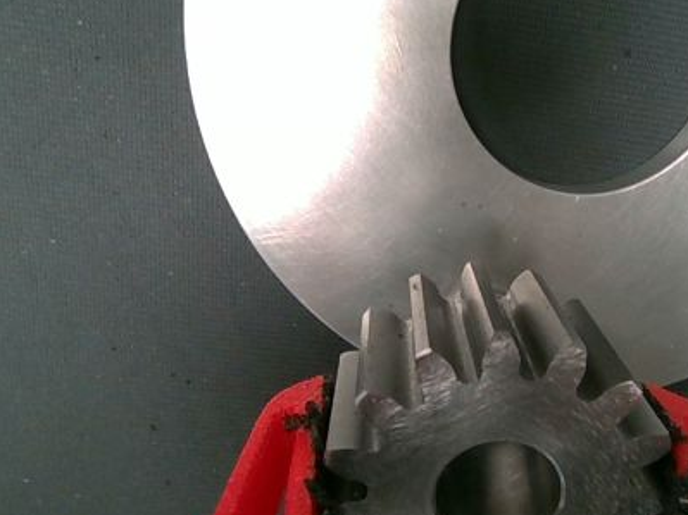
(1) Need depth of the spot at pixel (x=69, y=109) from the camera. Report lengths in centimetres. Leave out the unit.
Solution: 12.1
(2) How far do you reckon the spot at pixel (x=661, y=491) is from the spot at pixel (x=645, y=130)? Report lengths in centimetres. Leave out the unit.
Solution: 6.9
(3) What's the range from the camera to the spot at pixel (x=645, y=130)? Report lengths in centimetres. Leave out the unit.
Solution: 11.9
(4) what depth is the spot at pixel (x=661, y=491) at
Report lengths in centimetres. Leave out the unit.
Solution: 7.6
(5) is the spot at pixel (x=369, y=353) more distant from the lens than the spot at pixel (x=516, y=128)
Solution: No.
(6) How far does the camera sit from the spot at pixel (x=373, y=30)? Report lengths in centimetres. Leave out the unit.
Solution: 10.8
